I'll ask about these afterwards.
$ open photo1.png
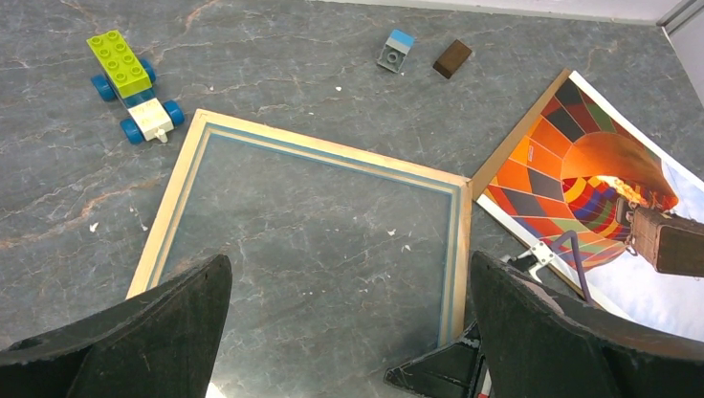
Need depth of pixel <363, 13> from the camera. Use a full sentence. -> Looking through the camera, pixel <363, 13> is about 23.7 inches away.
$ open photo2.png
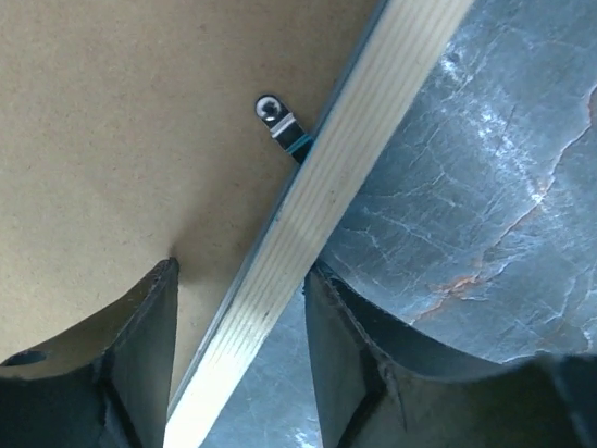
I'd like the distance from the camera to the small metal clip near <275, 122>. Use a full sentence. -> The distance between the lens and the small metal clip near <275, 122> is 5.2 inches.
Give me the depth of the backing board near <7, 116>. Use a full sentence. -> The range from the camera to the backing board near <7, 116> is 5.6 inches.
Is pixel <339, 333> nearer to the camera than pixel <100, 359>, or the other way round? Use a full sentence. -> In this photo, of pixel <100, 359> and pixel <339, 333>, the one closer to the camera is pixel <100, 359>.
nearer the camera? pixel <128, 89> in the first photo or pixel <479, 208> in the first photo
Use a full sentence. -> Of pixel <128, 89> in the first photo and pixel <479, 208> in the first photo, the lower depth value goes to pixel <128, 89> in the first photo.
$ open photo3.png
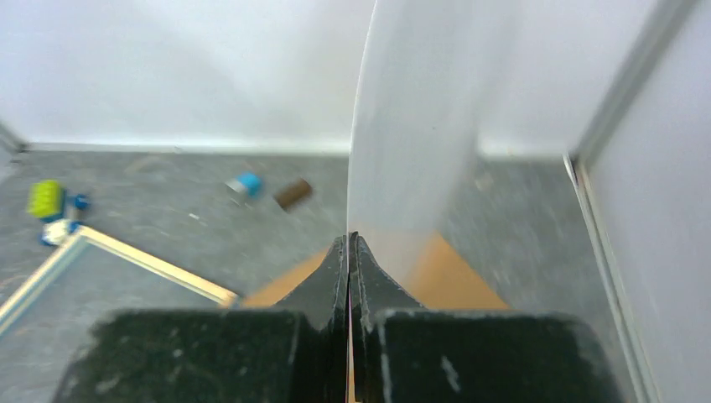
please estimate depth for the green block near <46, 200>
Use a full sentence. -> The green block near <46, 200> is at a depth of 24.0 inches.
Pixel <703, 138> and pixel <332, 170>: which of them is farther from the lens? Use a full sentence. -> From the camera's viewpoint, the farther of pixel <703, 138> and pixel <332, 170> is pixel <332, 170>.
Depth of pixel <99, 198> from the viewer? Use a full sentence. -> The distance from the camera to pixel <99, 198> is 27.2 inches.
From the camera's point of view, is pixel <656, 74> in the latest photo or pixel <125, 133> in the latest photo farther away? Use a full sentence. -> Of pixel <125, 133> in the latest photo and pixel <656, 74> in the latest photo, the more remote from the camera is pixel <125, 133> in the latest photo.
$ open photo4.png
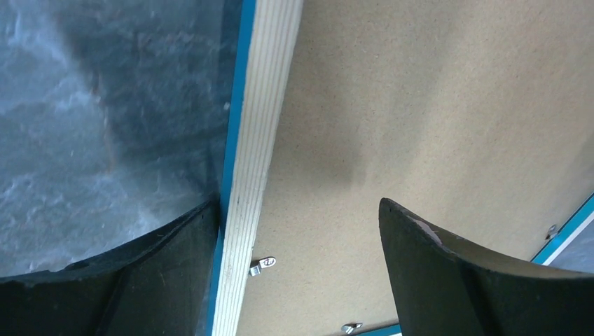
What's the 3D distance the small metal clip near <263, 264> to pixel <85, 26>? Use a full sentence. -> Pixel <85, 26> lies at a distance from the small metal clip near <263, 264> of about 5.7 inches.
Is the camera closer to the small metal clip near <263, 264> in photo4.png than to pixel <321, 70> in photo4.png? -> No.
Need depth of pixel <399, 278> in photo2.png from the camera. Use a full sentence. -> The depth at pixel <399, 278> in photo2.png is 5.9 inches.
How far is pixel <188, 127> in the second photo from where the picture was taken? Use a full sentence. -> Measured from the camera, pixel <188, 127> in the second photo is 5.4 inches away.
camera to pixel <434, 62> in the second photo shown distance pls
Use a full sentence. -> The camera is separated from pixel <434, 62> in the second photo shown by 4.6 inches.
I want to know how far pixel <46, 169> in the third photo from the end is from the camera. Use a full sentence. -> The depth at pixel <46, 169> in the third photo from the end is 5.8 inches.
